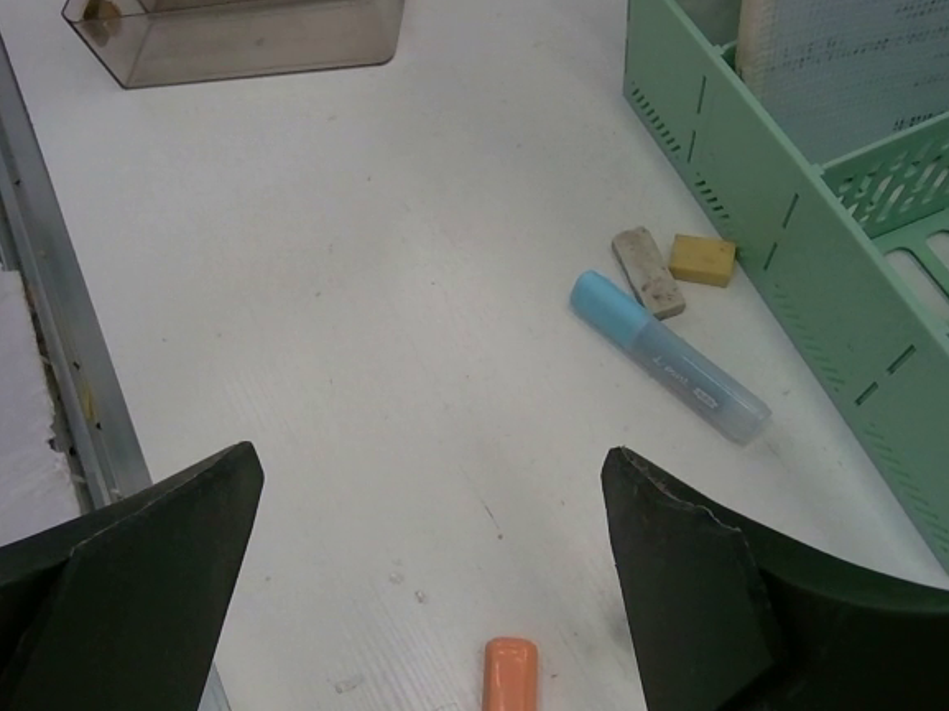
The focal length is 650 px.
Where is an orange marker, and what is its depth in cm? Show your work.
Location: (510, 677)
Edge pixels: (484, 706), (536, 706)
Span in pixels = 536 - 484 = 52 px
Physical span ≈ 2.2 cm
Depth = focal length × physical span / span in pixels = 650 × 2.2 / 52 = 27.5 cm
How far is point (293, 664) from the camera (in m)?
0.310
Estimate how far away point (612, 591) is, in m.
0.297
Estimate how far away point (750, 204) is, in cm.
31.4
